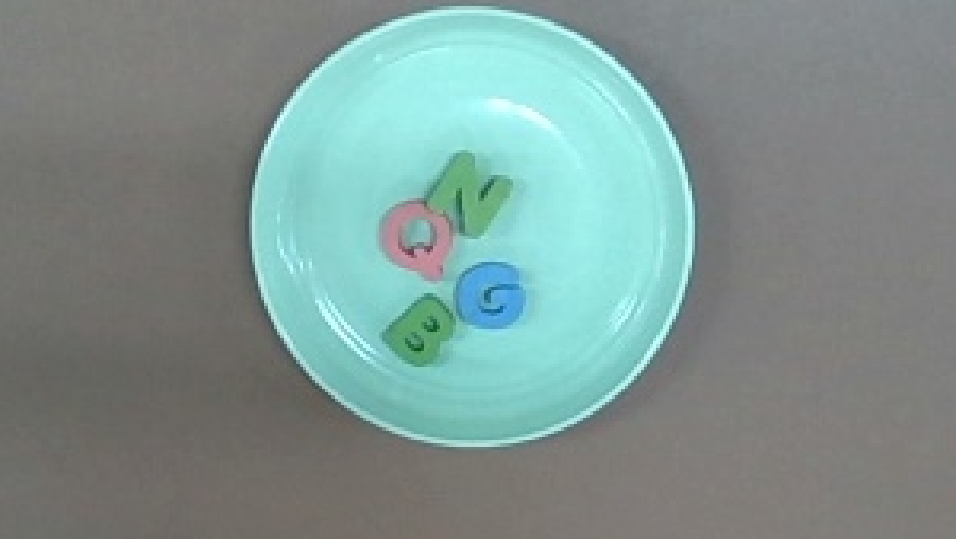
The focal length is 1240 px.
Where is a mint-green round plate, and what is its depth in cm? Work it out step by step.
Pixel: (505, 87)
Endpoints: (253, 226), (693, 226)
Apparent size = 693 - 253 = 440 px
Physical size: about 19.7 cm
Depth = focal length * physical size / apparent size = 1240 * 19.7 / 440 = 55.5 cm
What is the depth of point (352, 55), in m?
0.533
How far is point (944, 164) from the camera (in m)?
0.561
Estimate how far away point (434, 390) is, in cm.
58.6
